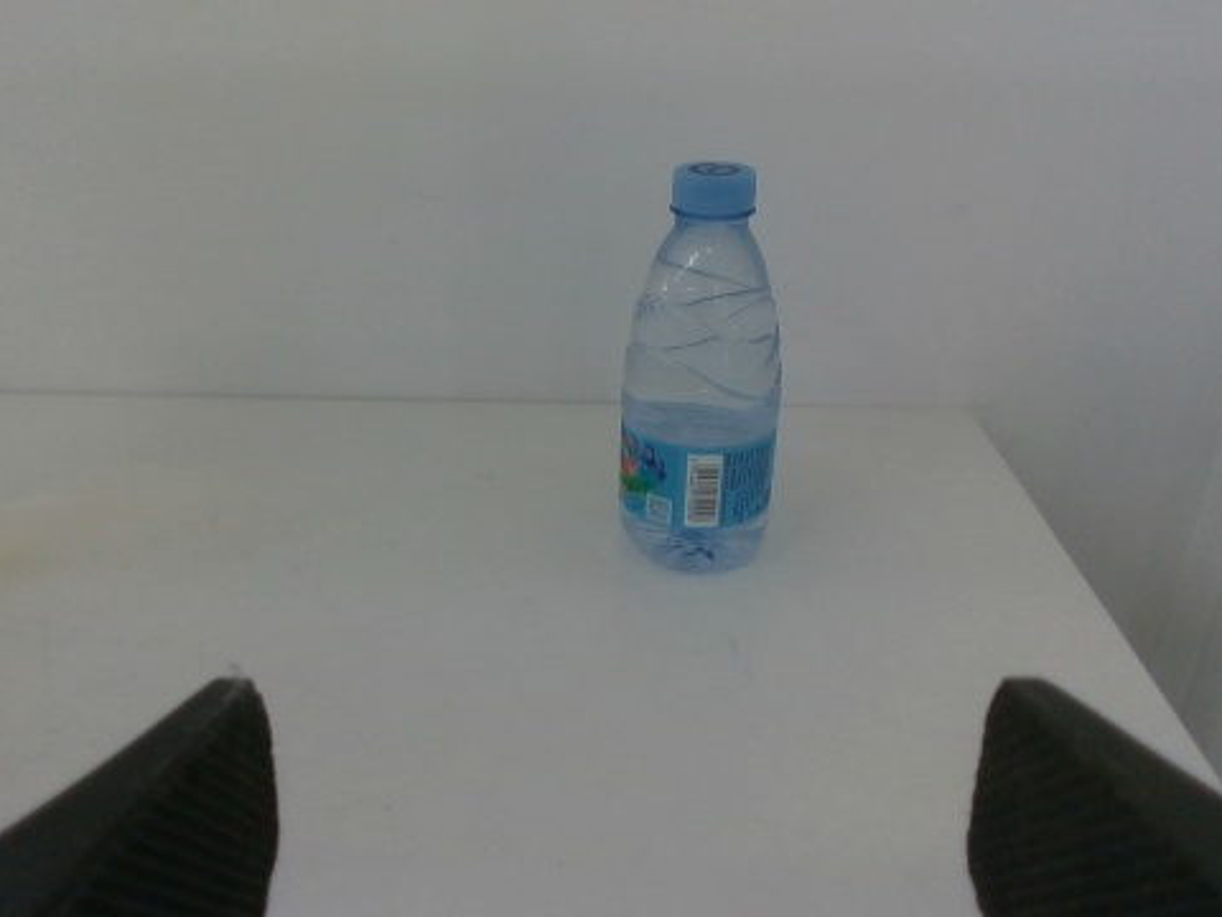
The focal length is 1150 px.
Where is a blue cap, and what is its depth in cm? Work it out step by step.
Pixel: (714, 187)
Edge pixels: (673, 189), (754, 189)
Apparent size = 754 − 673 = 81 px
Physical size ≈ 3.0 cm
Distance from the camera = focal length × physical size ÷ apparent size = 1150 × 3.0 ÷ 81 = 42.6 cm
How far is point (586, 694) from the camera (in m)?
0.413
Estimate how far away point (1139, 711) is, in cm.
40.1
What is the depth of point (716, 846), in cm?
34.6
